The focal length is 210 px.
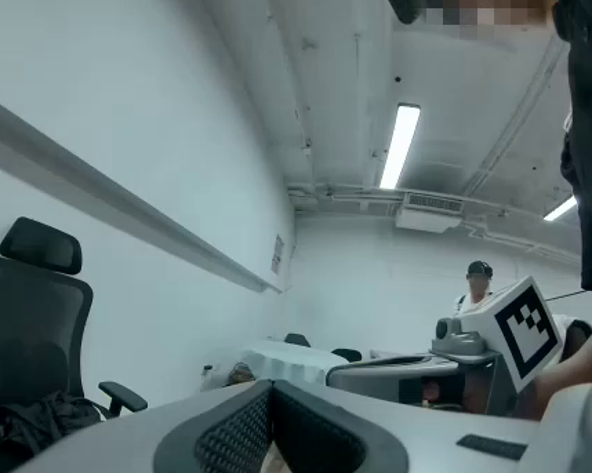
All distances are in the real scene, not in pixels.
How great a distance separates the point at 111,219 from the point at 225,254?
0.92m

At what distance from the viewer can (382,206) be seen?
11.739ft

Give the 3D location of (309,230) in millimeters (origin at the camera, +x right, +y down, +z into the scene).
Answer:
(255, -105, 3882)

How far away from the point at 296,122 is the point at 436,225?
2629 mm

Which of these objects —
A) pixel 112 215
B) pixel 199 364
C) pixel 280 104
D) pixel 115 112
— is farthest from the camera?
pixel 280 104

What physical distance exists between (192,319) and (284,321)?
84.86 inches

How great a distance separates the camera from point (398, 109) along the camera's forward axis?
1588 mm

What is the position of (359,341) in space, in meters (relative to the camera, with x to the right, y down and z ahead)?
(1.057, 1.627, 3.009)

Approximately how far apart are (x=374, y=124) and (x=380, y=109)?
207mm

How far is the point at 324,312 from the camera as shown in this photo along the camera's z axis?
326.6cm

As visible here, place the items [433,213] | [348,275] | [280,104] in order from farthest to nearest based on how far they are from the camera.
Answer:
1. [348,275]
2. [433,213]
3. [280,104]

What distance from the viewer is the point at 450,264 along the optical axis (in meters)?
3.29

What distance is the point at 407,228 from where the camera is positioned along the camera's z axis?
3592mm

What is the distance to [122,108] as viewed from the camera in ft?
2.30

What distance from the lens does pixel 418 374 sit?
11.8 cm

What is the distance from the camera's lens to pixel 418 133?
2243mm

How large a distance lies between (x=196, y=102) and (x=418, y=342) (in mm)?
4015

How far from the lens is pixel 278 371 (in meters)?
1.17

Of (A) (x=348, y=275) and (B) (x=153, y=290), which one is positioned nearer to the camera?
(B) (x=153, y=290)

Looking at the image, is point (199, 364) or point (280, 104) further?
point (280, 104)

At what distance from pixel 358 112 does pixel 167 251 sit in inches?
89.63

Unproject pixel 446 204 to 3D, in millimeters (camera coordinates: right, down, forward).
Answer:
(2214, -538, 2851)

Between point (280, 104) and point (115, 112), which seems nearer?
point (115, 112)
